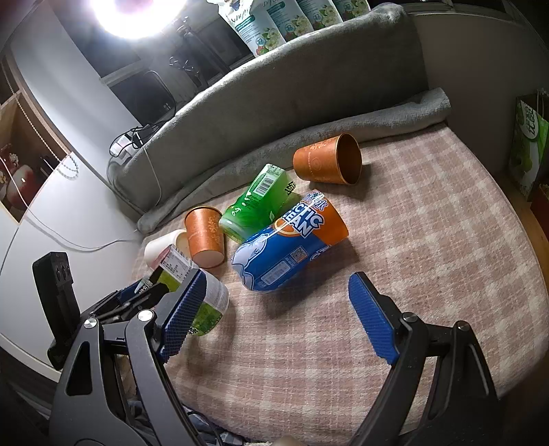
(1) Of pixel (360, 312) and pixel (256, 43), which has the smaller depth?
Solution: Pixel (360, 312).
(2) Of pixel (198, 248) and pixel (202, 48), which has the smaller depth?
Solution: Pixel (198, 248).
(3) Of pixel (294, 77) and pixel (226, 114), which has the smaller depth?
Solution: Pixel (294, 77).
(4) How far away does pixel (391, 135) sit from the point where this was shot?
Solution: Approximately 0.286 meters.
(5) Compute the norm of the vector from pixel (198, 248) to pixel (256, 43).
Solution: Approximately 0.418 meters.
